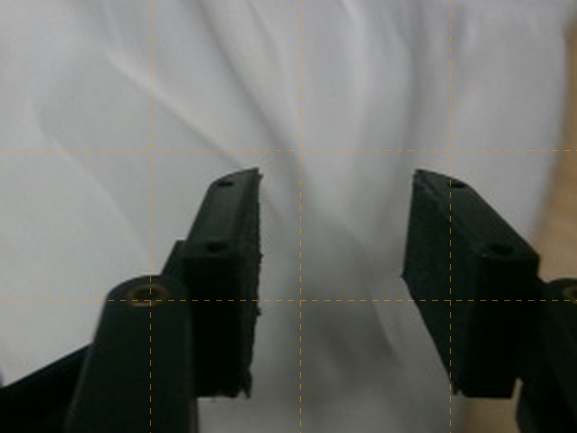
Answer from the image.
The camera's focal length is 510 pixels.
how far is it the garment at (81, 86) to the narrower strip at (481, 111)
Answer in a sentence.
It's about 16.9 cm.
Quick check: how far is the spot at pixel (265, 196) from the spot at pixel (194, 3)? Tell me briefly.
Somewhere around 10.8 cm.
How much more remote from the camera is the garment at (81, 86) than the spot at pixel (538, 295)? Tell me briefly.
Around 14.9 cm deeper.
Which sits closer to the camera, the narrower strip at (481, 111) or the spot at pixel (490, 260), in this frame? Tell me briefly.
The spot at pixel (490, 260).
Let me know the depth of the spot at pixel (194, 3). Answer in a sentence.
It's roughly 23.2 cm from the lens.
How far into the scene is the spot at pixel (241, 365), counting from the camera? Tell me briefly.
8.0 cm from the camera.
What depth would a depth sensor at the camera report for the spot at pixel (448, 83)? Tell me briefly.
20.3 cm, roughly.
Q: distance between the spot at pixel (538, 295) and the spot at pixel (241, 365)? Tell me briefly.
About 4.5 cm.
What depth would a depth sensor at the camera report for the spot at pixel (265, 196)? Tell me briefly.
18.8 cm from the camera.
